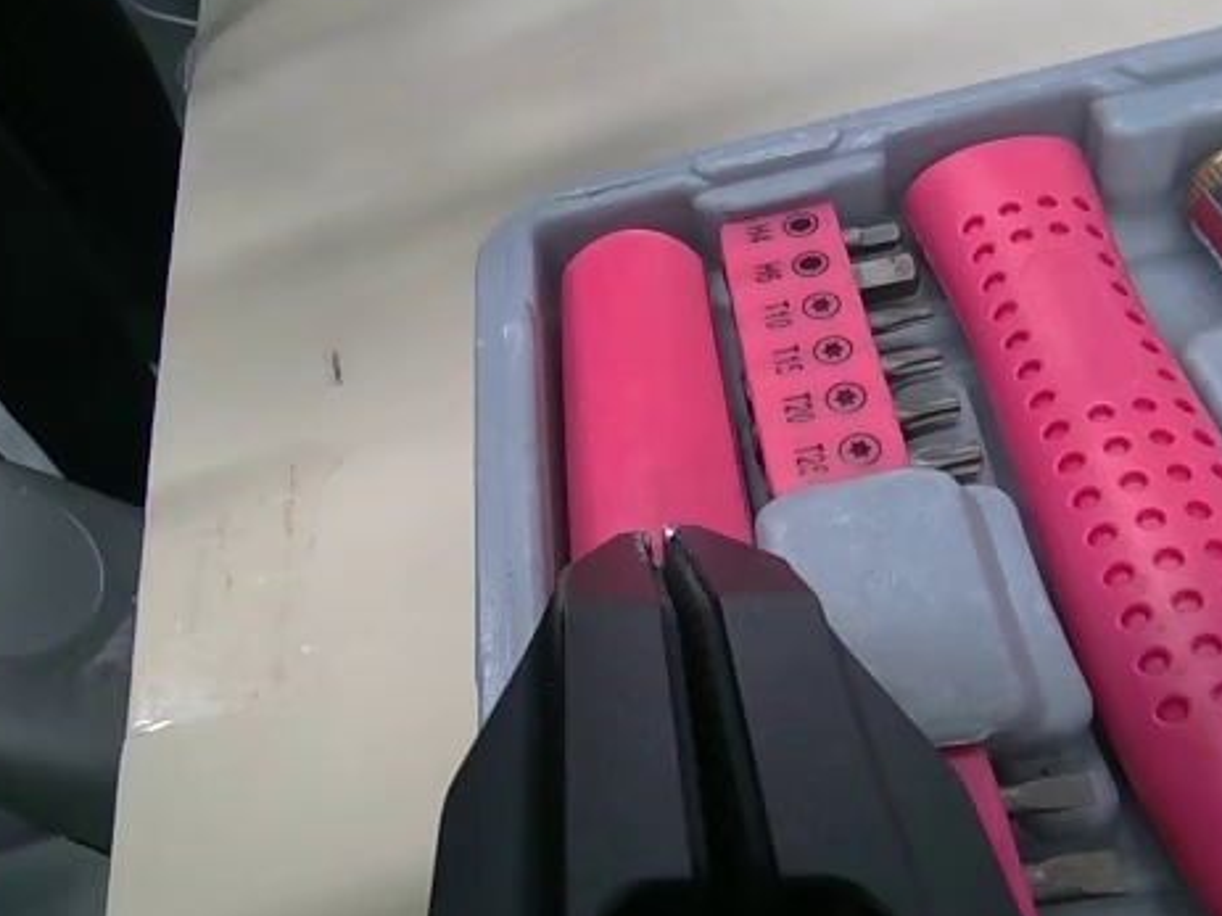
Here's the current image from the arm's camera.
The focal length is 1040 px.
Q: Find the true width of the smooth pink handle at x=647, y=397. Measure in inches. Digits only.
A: 0.8
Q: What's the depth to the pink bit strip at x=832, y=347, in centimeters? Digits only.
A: 13.0
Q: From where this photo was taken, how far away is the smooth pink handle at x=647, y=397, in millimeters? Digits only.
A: 129
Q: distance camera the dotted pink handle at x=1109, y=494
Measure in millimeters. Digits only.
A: 105
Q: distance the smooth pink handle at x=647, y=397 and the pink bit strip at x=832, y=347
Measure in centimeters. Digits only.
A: 2.4
